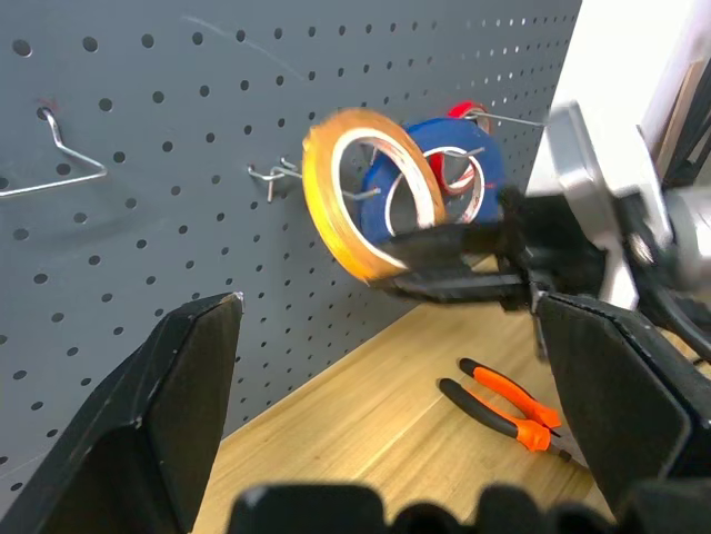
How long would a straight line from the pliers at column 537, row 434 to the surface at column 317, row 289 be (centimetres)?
22.1 centimetres
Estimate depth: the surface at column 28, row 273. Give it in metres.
0.214 metres
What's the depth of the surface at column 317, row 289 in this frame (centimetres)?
37.4 centimetres
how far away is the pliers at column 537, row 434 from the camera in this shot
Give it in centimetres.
36.5 centimetres
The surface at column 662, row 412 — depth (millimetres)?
66 millimetres
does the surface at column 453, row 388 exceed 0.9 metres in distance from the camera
no
